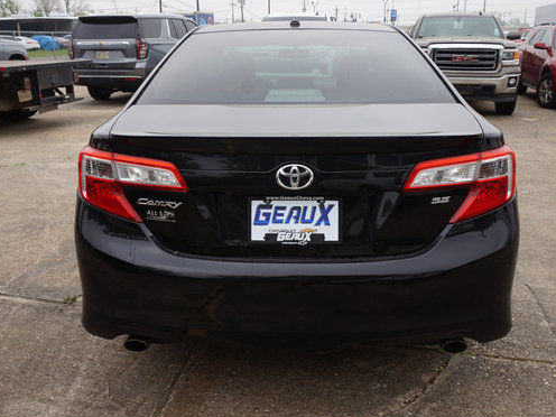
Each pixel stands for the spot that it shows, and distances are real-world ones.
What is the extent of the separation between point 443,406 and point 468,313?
0.51 metres

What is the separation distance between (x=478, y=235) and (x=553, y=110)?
11516 millimetres

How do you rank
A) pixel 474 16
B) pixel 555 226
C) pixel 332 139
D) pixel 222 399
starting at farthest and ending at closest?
pixel 474 16
pixel 555 226
pixel 222 399
pixel 332 139

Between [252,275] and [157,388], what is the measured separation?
89 cm

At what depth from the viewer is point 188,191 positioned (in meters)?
2.17

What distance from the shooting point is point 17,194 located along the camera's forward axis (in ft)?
19.0

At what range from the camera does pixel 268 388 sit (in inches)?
105

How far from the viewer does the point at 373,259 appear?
7.17 feet

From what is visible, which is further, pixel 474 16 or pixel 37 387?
pixel 474 16

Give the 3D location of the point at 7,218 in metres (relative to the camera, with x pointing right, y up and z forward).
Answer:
(-2.29, -0.08, 5.07)

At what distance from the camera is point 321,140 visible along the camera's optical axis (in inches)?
82.9

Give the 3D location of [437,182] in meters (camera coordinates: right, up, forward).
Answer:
(0.58, 0.10, 2.15)

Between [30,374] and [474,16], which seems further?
[474,16]

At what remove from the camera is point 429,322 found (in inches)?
87.9

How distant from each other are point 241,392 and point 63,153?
609 centimetres

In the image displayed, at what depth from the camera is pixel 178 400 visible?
259 centimetres

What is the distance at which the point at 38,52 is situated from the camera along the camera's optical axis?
44.6 meters

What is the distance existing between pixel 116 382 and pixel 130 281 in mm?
709

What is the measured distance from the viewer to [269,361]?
288 centimetres

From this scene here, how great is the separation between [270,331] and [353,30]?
1928 millimetres

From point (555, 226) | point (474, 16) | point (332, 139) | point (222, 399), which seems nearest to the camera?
point (332, 139)

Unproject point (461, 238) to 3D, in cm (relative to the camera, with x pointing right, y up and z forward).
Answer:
(68, -11, 221)
